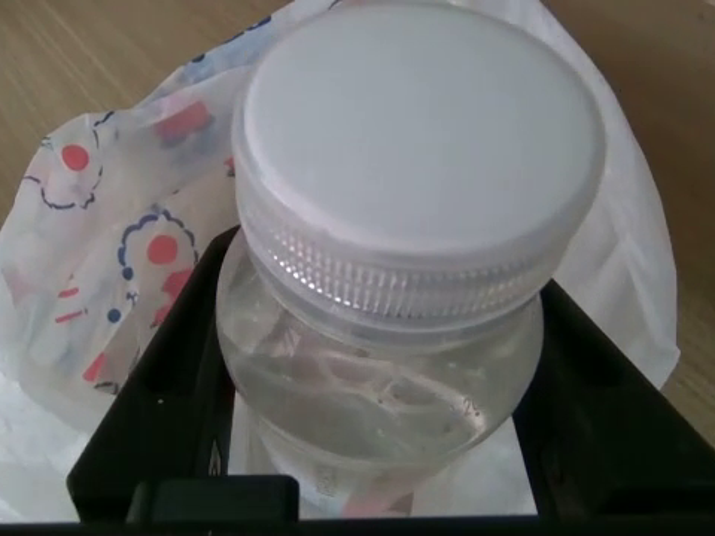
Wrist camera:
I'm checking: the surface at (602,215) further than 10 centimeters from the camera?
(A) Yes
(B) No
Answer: A
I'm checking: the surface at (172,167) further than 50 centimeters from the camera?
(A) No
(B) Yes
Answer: A
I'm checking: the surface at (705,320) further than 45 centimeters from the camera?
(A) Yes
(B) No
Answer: B
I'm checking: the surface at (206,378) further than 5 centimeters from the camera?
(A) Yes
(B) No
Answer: A
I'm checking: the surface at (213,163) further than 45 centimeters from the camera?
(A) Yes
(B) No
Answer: B
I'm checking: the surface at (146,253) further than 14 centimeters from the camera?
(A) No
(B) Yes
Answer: B
